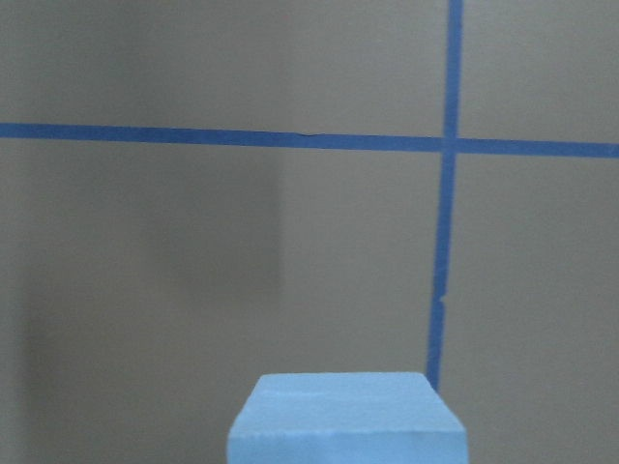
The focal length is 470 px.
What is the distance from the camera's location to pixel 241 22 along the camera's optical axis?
0.321m

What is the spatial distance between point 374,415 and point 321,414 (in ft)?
0.045

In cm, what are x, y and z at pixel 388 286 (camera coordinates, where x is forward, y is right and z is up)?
(32.2, 2.5, -3.7)

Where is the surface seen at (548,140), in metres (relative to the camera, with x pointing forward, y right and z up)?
(0.321, 0.134, 0.062)

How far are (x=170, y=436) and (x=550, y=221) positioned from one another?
11.78 inches

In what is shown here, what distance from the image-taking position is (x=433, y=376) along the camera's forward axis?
32.4 centimetres

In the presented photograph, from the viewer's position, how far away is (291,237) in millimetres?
322

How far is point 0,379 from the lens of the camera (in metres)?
0.322

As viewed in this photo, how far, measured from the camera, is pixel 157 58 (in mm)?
320

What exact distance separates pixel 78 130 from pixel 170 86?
70 mm

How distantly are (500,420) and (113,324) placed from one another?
273 millimetres

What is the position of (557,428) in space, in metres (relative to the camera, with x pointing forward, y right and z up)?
(0.325, 0.142, -0.136)

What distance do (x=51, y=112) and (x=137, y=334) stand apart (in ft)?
0.534

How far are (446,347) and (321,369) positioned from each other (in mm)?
87

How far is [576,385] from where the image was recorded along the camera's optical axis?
12.77 inches

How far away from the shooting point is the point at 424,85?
0.320m

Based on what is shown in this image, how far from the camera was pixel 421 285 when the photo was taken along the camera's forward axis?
0.323 meters

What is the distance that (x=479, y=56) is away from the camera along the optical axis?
0.320 m
